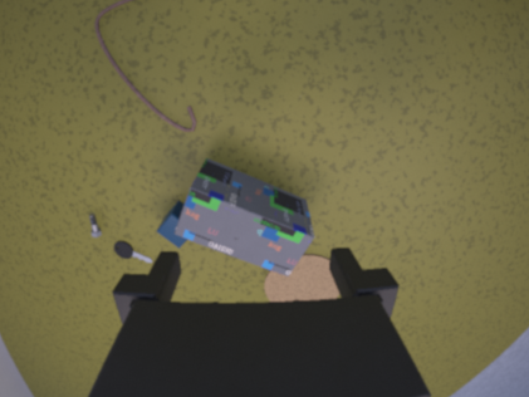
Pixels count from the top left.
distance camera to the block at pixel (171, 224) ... 305 mm.
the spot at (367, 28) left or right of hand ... Right.
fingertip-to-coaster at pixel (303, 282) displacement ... 63 mm right, 126 mm down, 160 mm forward.
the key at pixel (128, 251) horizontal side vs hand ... Left.
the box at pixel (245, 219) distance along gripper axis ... 77 mm.
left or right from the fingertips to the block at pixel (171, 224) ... Left.
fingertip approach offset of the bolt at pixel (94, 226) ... 156 mm.
